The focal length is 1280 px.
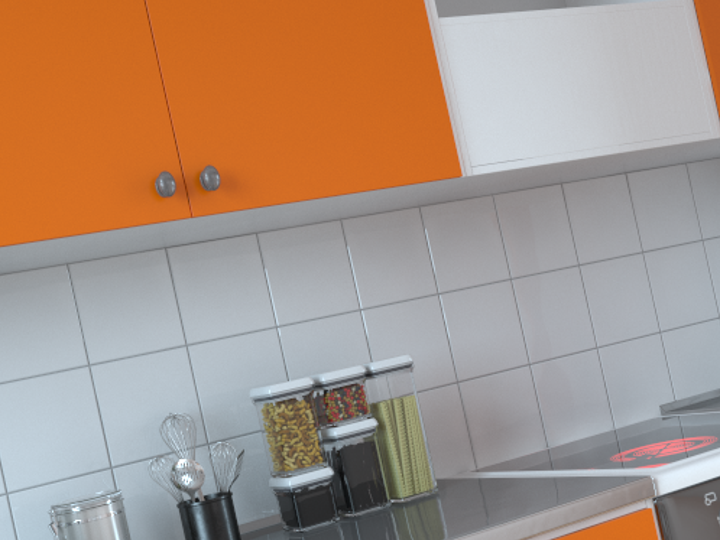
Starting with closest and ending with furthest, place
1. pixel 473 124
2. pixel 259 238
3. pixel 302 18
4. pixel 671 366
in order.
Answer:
pixel 302 18, pixel 473 124, pixel 259 238, pixel 671 366

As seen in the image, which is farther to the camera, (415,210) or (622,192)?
(622,192)

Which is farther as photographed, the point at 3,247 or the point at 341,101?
the point at 341,101

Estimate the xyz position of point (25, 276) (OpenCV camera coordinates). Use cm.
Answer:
(-58, 1, 225)

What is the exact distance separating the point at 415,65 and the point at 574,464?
773 millimetres

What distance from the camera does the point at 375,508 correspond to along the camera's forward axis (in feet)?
7.42

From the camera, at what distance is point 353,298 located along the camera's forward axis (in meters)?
2.54

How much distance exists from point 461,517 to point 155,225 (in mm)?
664

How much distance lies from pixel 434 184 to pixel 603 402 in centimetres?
78

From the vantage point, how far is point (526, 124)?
2.37 metres

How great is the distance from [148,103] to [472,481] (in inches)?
36.4

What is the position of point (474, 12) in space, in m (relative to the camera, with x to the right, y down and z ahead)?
(0.25, -0.56, 2.80)

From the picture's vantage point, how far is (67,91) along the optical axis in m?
1.96

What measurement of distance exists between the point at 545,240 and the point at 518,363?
283 millimetres

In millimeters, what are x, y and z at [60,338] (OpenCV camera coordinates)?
(-528, 122, 2260)

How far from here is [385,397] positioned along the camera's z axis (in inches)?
90.8

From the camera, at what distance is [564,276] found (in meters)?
2.80

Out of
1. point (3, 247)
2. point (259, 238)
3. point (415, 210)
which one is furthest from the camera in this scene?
point (415, 210)

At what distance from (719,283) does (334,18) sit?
1.28 meters

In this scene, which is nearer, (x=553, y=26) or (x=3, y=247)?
(x=3, y=247)

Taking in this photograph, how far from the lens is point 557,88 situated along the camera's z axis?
2419mm

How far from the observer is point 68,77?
197cm

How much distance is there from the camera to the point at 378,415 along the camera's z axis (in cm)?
232
